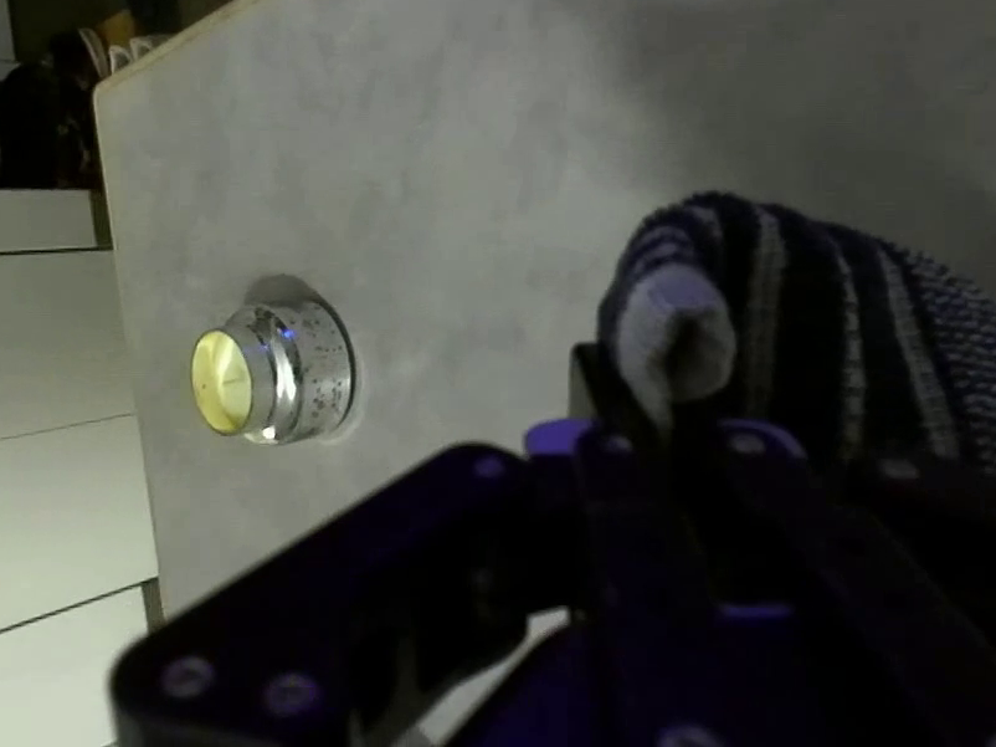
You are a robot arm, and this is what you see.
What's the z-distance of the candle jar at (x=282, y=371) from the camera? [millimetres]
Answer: Approximately 481 millimetres.
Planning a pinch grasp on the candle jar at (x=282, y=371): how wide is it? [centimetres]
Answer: Approximately 8.7 centimetres.
